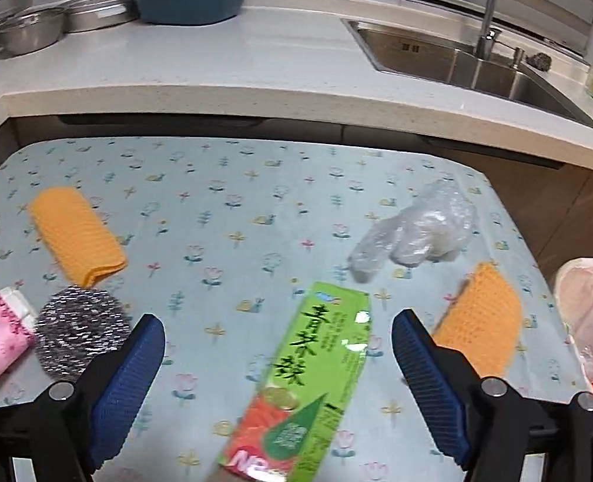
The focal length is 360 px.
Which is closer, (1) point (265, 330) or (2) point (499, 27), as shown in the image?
(1) point (265, 330)

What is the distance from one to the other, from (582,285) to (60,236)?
2.085ft

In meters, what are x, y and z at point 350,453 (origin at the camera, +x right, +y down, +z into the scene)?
(0.036, 0.135, 0.200)

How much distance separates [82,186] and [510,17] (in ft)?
3.987

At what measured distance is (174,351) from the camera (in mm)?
238

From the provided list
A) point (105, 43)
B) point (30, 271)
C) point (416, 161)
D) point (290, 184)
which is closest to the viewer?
point (30, 271)

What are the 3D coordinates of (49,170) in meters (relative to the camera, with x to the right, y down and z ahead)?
(-0.310, -0.084, 0.371)

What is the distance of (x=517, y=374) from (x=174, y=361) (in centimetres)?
26.7

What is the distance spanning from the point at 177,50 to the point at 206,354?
1.559ft

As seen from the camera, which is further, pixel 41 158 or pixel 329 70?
pixel 329 70

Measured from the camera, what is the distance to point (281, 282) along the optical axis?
0.293 m

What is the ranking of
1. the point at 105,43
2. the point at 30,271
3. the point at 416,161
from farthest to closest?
the point at 105,43
the point at 416,161
the point at 30,271

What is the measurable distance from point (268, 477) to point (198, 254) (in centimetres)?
19.3

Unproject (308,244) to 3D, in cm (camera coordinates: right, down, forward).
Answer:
(1.1, 0.3, 32.5)

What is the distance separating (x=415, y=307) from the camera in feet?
0.940

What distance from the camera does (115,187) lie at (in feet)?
1.169

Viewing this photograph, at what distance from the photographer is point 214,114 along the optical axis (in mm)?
424

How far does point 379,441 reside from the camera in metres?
0.206

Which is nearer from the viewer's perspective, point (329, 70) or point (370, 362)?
point (370, 362)

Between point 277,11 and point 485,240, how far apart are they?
0.748 metres

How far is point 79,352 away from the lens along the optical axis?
0.621 ft

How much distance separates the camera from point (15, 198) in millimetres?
329

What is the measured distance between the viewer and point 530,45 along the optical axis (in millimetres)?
834
